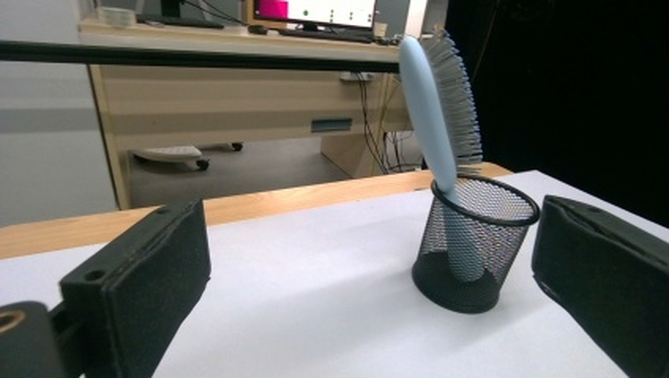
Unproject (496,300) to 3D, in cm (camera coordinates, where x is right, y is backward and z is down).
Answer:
(14.6, -30.9, 10.1)

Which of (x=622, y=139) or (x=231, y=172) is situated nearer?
(x=622, y=139)

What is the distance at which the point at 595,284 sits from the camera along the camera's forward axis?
7.3cm

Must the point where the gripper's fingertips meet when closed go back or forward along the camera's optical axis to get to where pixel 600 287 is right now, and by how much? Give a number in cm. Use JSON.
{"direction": "back", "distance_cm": 4.1}

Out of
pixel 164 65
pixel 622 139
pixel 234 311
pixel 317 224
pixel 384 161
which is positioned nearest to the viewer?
pixel 234 311

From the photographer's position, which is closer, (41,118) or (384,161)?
(41,118)

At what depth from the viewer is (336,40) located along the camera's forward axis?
1599 mm

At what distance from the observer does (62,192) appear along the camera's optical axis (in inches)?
46.95

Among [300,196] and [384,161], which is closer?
[300,196]

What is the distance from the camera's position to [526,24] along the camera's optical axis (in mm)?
1362

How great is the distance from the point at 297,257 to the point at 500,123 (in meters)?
1.479

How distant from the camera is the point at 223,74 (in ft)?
4.257

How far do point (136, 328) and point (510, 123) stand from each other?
5.512 ft

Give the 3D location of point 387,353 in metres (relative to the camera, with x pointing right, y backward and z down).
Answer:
(0.039, -0.256, 0.124)

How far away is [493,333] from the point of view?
28.5 cm

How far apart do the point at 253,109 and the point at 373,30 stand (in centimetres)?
84.5

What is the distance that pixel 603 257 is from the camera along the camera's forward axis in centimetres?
7.2

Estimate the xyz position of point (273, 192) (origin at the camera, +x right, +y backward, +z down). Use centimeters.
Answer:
(-9.0, -50.1, 0.5)

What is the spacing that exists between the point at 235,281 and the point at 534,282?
11.68 inches

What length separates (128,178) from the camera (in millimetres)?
1619

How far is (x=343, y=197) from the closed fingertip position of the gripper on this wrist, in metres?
0.393

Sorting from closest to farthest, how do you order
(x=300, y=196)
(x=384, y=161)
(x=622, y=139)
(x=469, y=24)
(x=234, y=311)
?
(x=234, y=311) < (x=300, y=196) < (x=622, y=139) < (x=469, y=24) < (x=384, y=161)

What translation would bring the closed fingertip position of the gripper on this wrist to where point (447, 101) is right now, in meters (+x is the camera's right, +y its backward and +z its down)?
(0.066, -0.118, -0.067)

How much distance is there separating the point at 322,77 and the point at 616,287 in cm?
150.4

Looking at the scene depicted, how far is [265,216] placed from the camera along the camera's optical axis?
441 mm

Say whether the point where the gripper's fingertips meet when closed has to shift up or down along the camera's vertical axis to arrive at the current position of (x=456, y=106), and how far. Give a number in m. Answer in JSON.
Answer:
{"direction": "up", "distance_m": 0.064}

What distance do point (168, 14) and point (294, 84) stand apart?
2.220 ft
